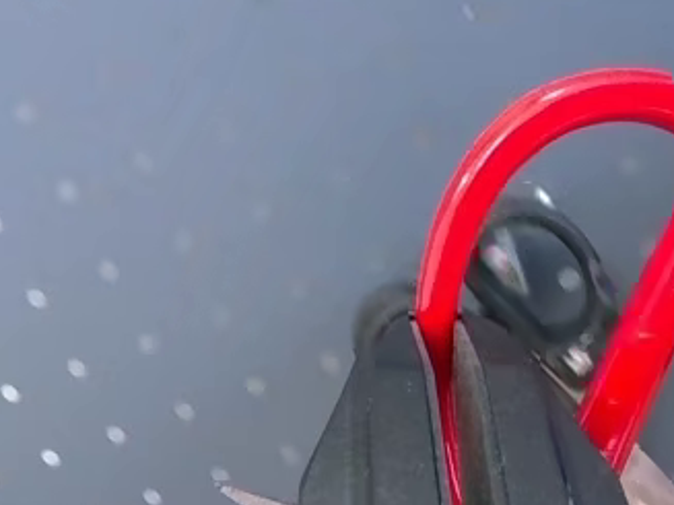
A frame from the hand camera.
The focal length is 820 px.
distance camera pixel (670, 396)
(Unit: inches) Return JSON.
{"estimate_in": 12.1}

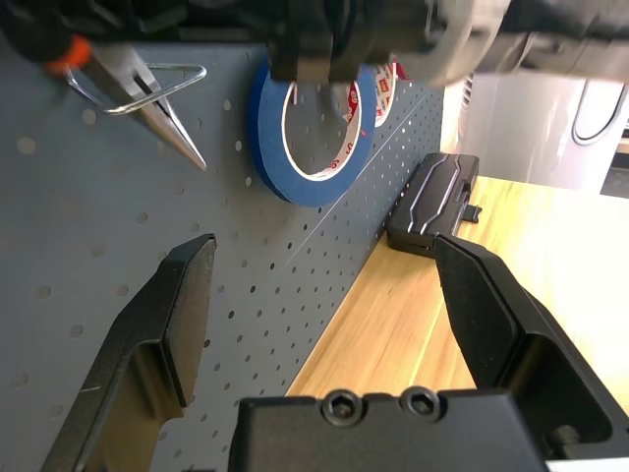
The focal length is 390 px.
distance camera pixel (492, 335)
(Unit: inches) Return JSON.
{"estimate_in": 3.7}

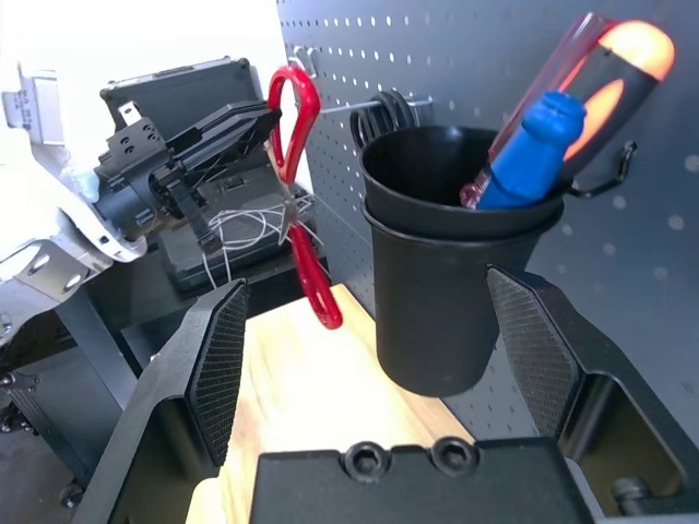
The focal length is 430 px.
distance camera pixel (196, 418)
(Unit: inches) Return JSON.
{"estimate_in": 3.3}

